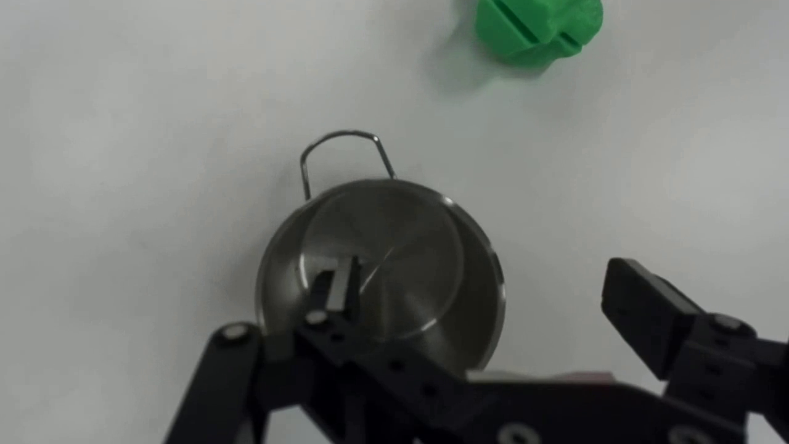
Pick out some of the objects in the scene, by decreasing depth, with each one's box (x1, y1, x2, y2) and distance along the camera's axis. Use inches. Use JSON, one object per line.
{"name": "stainless steel pot", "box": [256, 130, 505, 374], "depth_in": 8.8}
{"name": "green plastic object", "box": [475, 0, 603, 68], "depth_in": 7.0}

